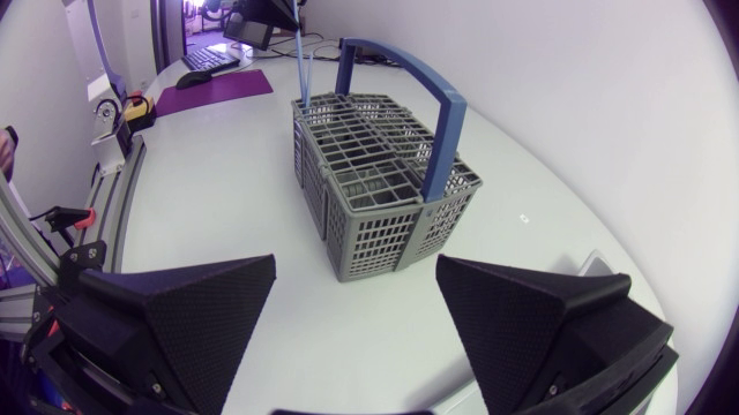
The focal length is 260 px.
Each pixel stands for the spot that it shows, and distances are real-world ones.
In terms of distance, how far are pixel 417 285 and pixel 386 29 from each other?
1.130 metres

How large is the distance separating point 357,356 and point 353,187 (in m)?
0.163

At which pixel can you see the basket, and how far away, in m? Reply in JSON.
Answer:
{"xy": [381, 186], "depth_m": 0.227}

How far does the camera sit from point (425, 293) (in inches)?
10.98

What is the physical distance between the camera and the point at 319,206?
0.292 m

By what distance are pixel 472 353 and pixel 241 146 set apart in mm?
469

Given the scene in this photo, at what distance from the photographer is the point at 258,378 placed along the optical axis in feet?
0.608

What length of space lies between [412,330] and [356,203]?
149mm

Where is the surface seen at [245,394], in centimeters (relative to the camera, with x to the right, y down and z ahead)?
(-10.3, 18.3, 17.0)

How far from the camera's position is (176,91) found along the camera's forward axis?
626 mm

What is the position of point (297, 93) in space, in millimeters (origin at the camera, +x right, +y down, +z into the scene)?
(-162, -264, 642)

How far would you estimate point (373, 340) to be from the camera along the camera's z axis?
0.232 m

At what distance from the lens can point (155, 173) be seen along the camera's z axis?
0.362 m

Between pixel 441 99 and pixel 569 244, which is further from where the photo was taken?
pixel 569 244

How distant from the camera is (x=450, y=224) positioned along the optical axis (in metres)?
0.279

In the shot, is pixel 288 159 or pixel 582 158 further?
pixel 582 158

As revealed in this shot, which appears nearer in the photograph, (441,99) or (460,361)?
(441,99)

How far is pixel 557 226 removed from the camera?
39.2cm
